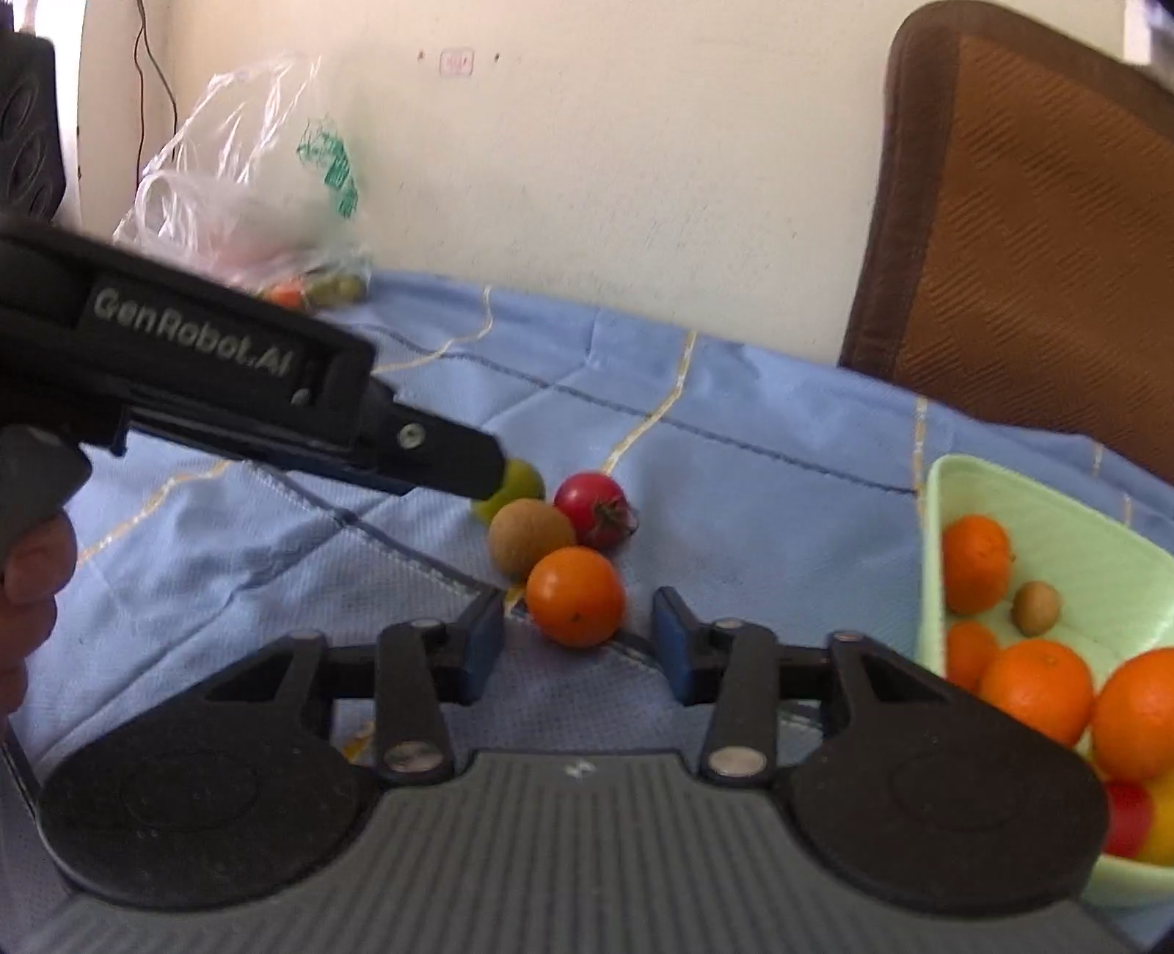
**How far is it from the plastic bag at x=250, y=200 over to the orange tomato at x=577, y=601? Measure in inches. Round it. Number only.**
17

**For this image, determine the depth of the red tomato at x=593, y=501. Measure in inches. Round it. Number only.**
7

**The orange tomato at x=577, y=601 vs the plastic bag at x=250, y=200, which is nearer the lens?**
orange tomato

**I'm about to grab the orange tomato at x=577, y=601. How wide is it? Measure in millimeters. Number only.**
27

